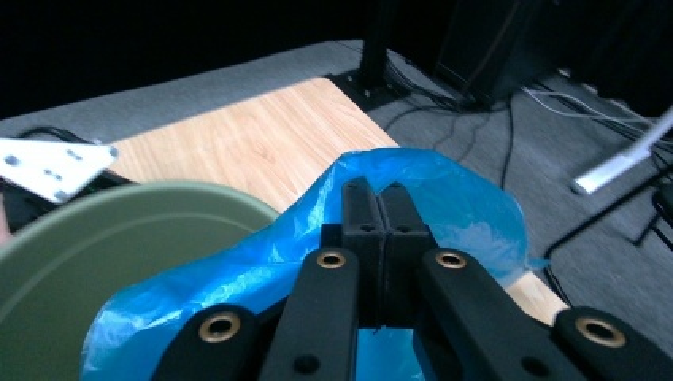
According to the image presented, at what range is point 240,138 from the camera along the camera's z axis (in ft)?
1.841

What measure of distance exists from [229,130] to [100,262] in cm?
35.7

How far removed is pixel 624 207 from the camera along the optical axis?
4.427ft

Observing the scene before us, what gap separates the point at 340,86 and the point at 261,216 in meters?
1.505

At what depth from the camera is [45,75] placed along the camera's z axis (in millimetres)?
1122

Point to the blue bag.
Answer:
[462, 208]

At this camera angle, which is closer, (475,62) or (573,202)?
(573,202)

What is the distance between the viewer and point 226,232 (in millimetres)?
258

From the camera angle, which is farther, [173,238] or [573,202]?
[573,202]

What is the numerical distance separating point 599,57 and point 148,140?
2175 millimetres

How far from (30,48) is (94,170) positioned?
1.162m

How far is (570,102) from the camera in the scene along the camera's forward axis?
70.11 inches

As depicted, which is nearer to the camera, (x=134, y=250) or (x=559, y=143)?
(x=134, y=250)

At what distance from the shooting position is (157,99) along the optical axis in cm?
148.3

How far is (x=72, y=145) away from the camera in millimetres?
262

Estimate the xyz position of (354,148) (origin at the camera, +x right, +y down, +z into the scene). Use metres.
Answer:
(0.031, -0.068, 0.567)

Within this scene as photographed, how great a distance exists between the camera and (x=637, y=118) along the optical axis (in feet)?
5.533

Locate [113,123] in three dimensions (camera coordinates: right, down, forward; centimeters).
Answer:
(-89.7, -27.1, 138.2)
